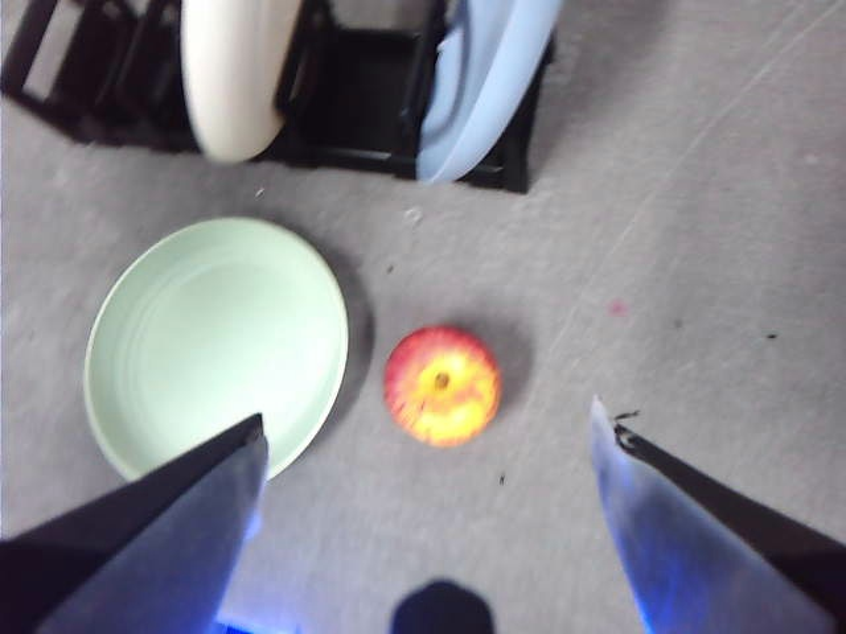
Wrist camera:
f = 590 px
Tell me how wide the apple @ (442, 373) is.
roughly 66 millimeters

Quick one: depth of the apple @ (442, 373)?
roughly 340 millimeters

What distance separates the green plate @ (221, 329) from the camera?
roughly 447 millimeters

